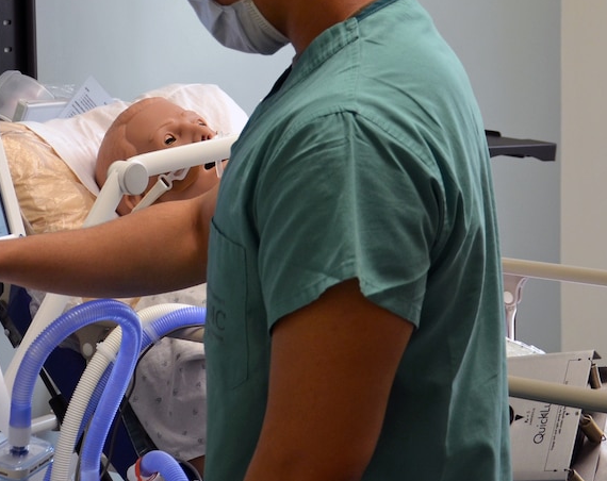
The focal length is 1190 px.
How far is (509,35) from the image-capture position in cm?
396

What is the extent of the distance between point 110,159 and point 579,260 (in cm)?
232

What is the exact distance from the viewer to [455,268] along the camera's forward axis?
1049 mm

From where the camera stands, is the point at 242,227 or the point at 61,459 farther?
the point at 61,459

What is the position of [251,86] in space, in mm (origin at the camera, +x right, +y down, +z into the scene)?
(-145, -432, 3314)

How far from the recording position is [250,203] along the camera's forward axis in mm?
1060

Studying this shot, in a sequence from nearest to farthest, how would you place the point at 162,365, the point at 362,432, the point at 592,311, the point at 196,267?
the point at 362,432, the point at 196,267, the point at 162,365, the point at 592,311

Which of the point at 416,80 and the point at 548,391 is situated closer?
the point at 416,80

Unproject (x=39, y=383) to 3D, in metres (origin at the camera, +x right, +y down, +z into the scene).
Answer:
(-0.64, 0.35, 2.87)

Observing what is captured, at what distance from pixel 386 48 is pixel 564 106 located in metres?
3.25

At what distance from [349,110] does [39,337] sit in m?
0.62

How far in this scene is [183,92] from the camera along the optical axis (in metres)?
2.62

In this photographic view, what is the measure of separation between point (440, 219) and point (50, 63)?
1961mm

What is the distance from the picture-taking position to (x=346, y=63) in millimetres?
1038

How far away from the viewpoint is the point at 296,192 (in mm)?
977

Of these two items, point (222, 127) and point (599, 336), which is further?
point (599, 336)

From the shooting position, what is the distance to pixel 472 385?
44.9 inches

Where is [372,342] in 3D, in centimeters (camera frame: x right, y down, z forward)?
(6, 8, 97)

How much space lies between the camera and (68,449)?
1500mm

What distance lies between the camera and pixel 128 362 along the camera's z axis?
1.55 metres

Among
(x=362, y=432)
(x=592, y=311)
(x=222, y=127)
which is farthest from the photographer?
(x=592, y=311)

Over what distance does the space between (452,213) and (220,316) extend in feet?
0.79

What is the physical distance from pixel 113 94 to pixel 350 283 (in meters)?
2.12
